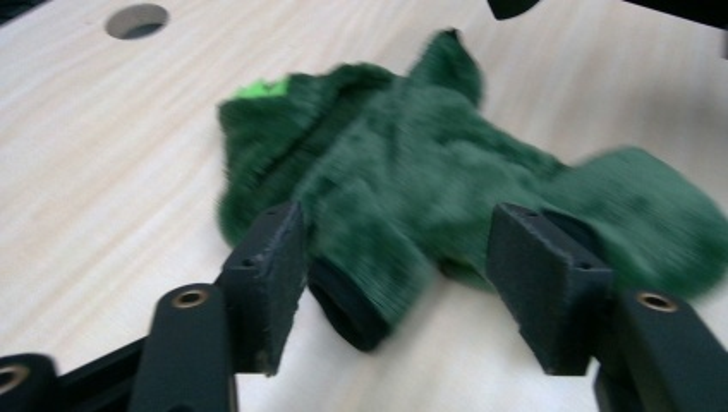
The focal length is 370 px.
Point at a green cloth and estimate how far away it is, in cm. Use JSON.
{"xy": [373, 145], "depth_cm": 18.2}
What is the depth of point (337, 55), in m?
0.286
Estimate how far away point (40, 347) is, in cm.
17.5
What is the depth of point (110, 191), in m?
0.221
